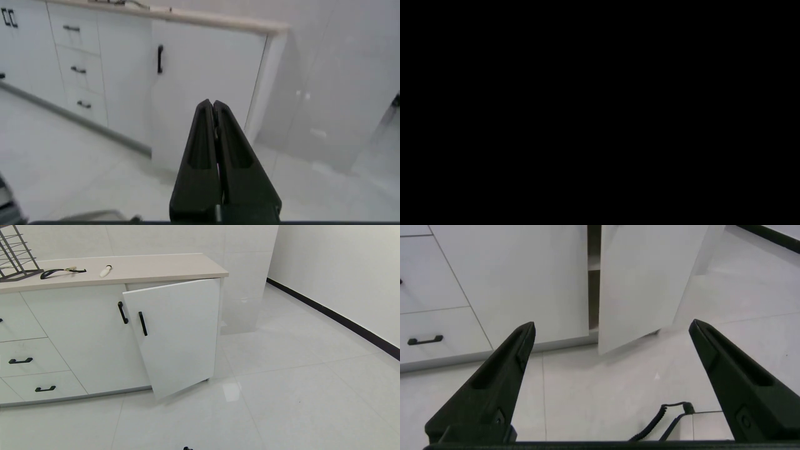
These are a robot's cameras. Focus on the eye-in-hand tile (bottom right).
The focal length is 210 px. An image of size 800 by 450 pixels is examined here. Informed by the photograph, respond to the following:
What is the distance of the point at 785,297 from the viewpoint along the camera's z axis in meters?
1.291

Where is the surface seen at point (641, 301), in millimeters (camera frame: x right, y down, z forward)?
(167, -157, 793)

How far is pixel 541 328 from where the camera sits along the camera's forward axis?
0.777 meters

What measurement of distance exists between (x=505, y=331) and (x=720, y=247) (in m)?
1.882

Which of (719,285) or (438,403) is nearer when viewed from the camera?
(438,403)

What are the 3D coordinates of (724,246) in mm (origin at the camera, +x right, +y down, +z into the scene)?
(1094, -832, 1755)

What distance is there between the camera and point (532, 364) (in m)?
0.876

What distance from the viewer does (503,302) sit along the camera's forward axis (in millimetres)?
674

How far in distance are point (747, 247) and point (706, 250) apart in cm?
69.6

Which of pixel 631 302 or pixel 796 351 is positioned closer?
pixel 631 302

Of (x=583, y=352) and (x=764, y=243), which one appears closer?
(x=583, y=352)

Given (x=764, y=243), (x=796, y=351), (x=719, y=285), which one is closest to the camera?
(x=796, y=351)

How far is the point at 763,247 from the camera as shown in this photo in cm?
175.6

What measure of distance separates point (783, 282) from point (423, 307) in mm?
2029

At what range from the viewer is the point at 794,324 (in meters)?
1.131

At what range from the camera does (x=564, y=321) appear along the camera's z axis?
77.8cm

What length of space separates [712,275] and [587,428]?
4.470ft

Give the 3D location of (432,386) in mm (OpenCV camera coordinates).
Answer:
(-667, 175, 808)

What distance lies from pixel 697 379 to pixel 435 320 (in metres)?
0.998

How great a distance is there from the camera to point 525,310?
0.711 metres

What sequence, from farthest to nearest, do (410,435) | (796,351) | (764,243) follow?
(764,243), (796,351), (410,435)

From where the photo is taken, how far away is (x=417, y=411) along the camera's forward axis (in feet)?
2.439

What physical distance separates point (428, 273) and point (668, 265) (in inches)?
29.18
